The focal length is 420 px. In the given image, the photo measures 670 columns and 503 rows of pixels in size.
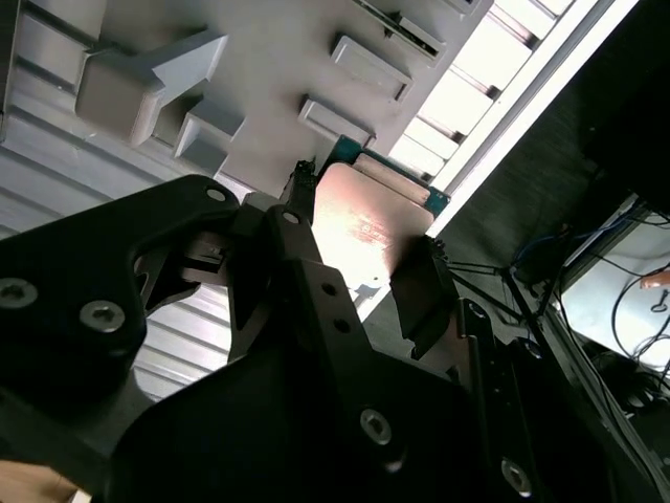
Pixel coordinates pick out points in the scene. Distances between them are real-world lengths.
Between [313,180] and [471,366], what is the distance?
7.6cm

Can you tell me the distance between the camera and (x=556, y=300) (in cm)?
116.4

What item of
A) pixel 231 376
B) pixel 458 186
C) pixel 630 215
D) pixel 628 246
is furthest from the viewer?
pixel 628 246

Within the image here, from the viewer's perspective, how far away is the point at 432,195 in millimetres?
141

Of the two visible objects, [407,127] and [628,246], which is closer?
[407,127]

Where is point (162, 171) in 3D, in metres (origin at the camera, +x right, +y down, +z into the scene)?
(-0.142, -0.065, 0.344)

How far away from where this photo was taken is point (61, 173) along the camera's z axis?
1.134ft

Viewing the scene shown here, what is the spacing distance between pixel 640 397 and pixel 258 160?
198.2 cm

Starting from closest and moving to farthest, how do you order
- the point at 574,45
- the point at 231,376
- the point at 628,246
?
the point at 231,376, the point at 574,45, the point at 628,246

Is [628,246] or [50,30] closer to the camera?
[50,30]

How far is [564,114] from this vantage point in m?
1.136

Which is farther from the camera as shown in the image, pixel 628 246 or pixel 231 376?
pixel 628 246

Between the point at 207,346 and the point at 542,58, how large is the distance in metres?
0.409

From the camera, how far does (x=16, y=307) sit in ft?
0.190

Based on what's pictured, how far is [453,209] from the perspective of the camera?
0.355 metres

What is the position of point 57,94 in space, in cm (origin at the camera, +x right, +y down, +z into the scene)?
(-20.9, -11.7, 31.1)

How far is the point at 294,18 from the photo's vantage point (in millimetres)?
273

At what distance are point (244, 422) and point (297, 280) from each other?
0.101ft

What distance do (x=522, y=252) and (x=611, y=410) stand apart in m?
0.561

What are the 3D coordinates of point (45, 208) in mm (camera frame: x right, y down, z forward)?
(-255, -37, 364)

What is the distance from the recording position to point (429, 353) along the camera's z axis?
117mm

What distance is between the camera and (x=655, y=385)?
162.1 centimetres
